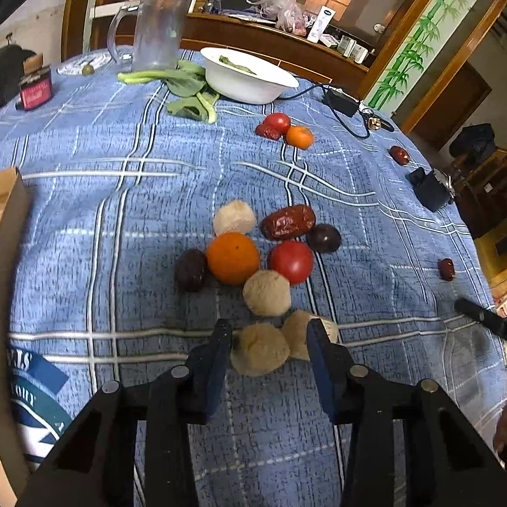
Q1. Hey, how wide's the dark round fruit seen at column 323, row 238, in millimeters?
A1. 29mm

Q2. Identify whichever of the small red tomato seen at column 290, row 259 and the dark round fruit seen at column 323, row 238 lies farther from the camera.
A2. the dark round fruit

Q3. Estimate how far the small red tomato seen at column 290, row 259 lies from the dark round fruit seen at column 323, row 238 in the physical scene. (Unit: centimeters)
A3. 4.6cm

